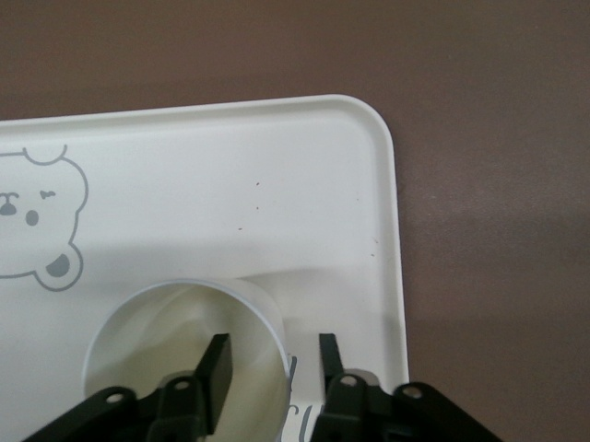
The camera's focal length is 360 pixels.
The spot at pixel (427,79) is 0.0 centimeters above the table.
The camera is 21.3 centimeters above the table.
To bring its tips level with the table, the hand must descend 4.8 centimeters.
